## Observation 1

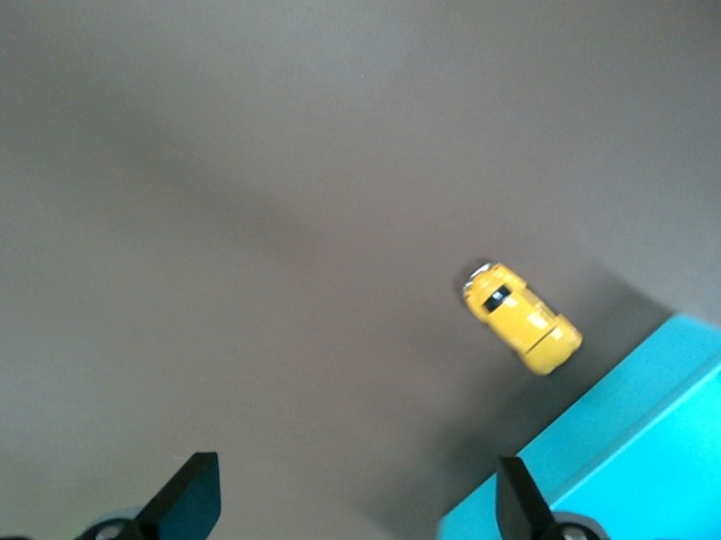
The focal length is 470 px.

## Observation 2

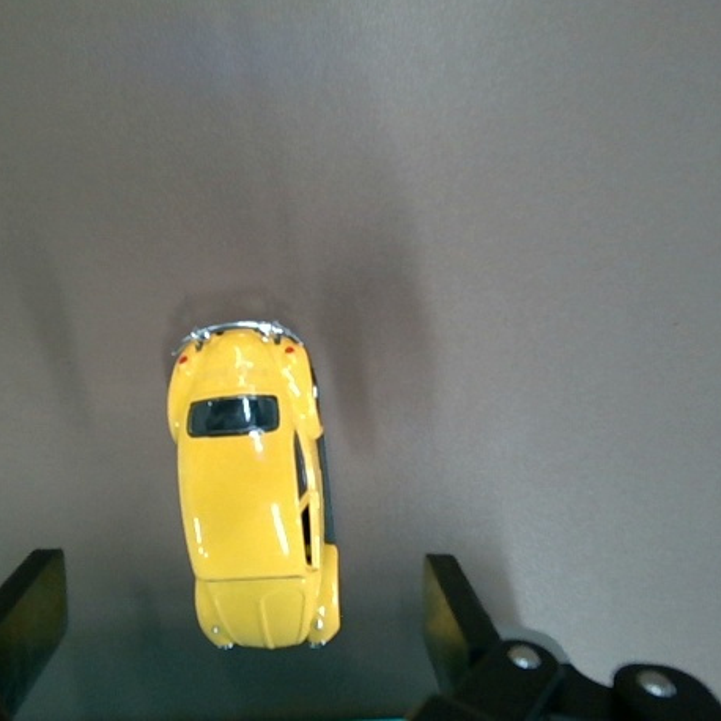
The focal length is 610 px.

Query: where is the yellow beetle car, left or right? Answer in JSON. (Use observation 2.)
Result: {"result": "left"}
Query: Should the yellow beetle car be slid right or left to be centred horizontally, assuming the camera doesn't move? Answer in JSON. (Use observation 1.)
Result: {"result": "left"}
